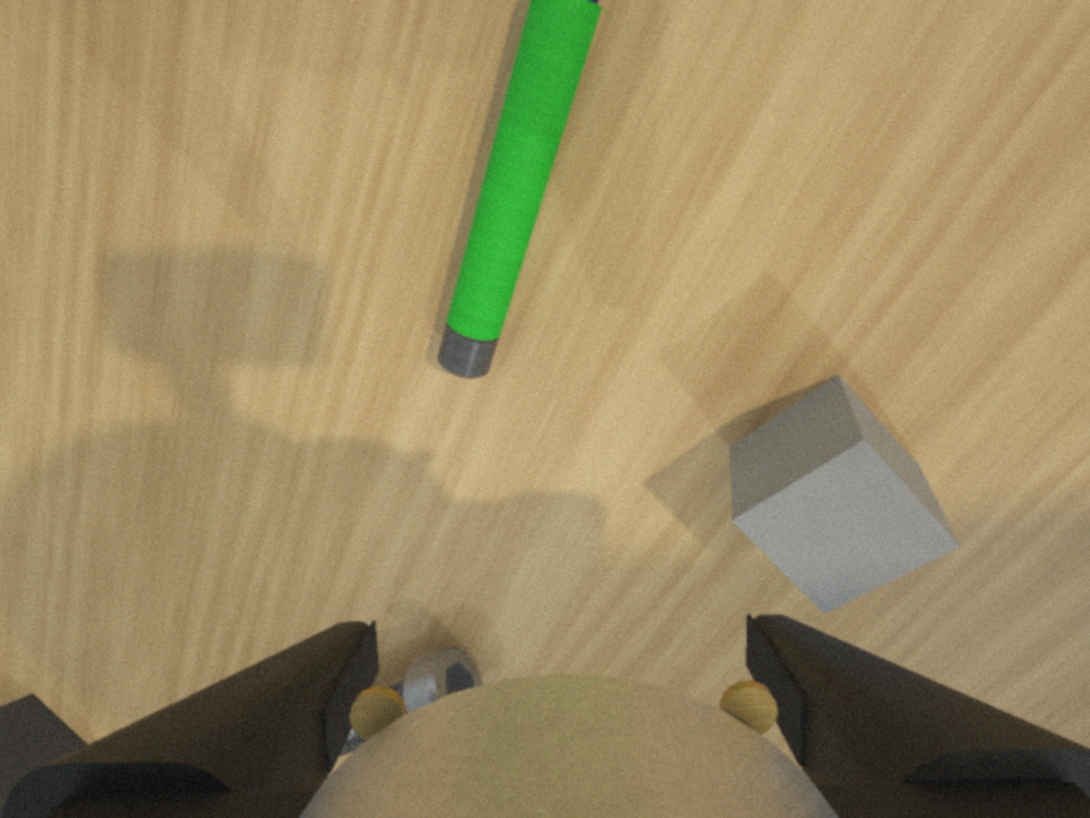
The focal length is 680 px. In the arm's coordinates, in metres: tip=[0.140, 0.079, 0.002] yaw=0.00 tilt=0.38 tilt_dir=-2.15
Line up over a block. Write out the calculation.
Block: at (834, 499)
Going straight down, the gripper lands at: (609, 456)
Error right in the image: about 0.048 m
Error up in the image: about 0.013 m, ignoring height (the point only appears below the landing spot because of the viewpoint)
Image right, in the arm's axes = (cos(yaw), sin(yaw)) = (cos(0.00), sin(0.00)) = (1.000, 0.000)
Image up, in the arm's axes = (-sin(yaw), cos(yaw)) = (0.000, 1.000)
Move = error right * image right + error up * image up = 0.048 * (1.000, 0.000) + 0.013 * (0.000, 1.000) = (0.048, 0.013) m
Goal = tip + move = (0.140, 0.079) + (0.048, 0.013) = (0.188, 0.092) m
Length of the move = sqrt(0.048^2 + 0.013^2) = 0.050 m
Lined up to begin with (within 0.02 m)? 0.050 >= 0.02, so no
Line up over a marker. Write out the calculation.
Marker: at (516, 177)
Going straight down, the gripper lands at: (609, 456)
Error right in the image: about -0.018 m
Error up in the image: about 0.071 m
Image right, in the arm's axes = (cos(yaw), sin(yaw)) = (cos(0.00), sin(0.00)) = (1.000, 0.000)
Image up, in the arm's axes = (-sin(yaw), cos(yaw)) = (0.000, 1.000)
Move = error right * image right + error up * image up = -0.018 * (1.000, 0.000) + 0.071 * (0.000, 1.000) = (-0.018, 0.071) m
Goal = tip + move = (0.140, 0.079) + (-0.018, 0.071) = (0.122, 0.150) m
Length of the move = sqrt((-0.018)^2 + 0.071^2) = 0.073 m
Lined up to begin with (within 0.02 m)? 0.073 >= 0.02, so no
